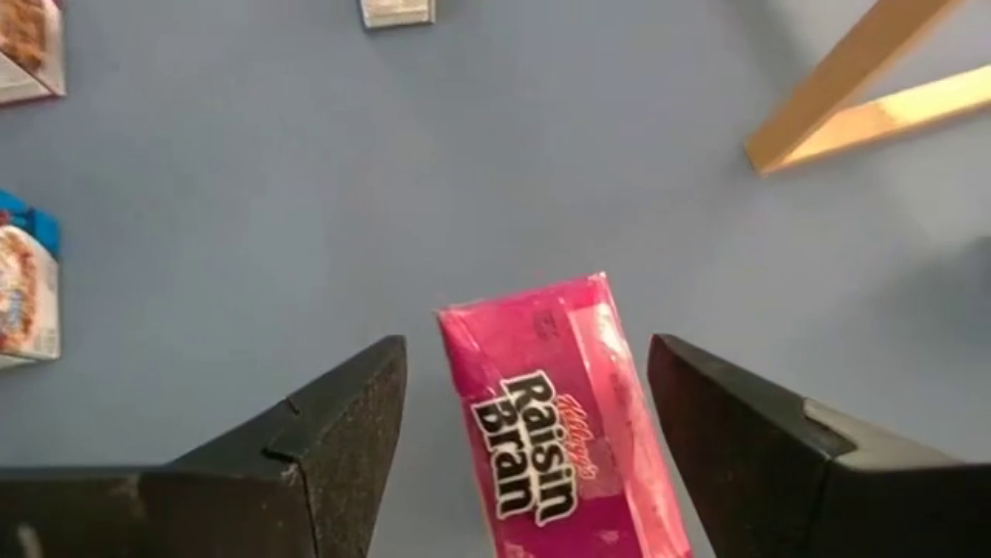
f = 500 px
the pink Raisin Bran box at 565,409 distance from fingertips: 0.015m
